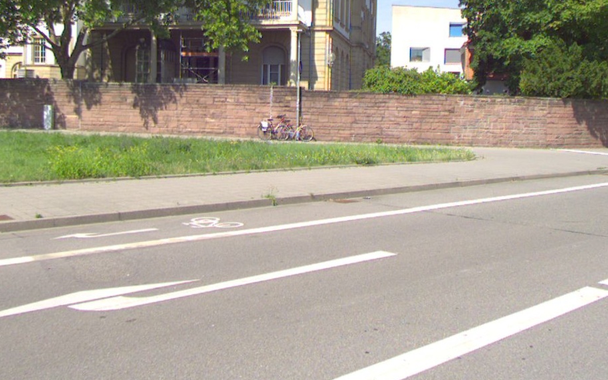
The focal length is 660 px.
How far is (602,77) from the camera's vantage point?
31.0 meters

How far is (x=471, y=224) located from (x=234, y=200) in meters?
3.72

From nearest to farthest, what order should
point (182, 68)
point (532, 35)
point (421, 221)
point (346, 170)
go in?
point (421, 221)
point (346, 170)
point (532, 35)
point (182, 68)

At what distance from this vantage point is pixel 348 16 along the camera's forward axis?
164 ft

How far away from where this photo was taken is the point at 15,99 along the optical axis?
31081 mm

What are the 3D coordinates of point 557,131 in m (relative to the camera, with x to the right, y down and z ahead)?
(11.75, -2.68, 32.05)

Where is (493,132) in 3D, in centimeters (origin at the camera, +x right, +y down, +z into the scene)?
(850, -255, 3067)

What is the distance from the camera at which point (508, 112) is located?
30814 millimetres

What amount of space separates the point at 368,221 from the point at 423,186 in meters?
5.08

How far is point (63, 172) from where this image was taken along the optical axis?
12003 mm

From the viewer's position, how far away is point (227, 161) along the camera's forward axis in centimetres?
1591

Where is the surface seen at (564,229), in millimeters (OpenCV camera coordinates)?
(3579, 504, 9626)

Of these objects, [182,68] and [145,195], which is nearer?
[145,195]

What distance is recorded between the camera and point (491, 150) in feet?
86.4

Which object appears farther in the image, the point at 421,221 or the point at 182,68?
the point at 182,68

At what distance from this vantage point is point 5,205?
9.31m

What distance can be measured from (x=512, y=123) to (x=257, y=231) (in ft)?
80.2

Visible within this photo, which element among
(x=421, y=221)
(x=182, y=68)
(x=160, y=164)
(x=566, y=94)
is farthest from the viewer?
(x=182, y=68)

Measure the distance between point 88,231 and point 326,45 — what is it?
33.8 m

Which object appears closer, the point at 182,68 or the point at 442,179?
the point at 442,179

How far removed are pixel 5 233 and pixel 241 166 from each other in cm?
747

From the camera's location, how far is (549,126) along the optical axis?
31.8 meters

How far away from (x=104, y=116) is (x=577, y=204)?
22.8 m
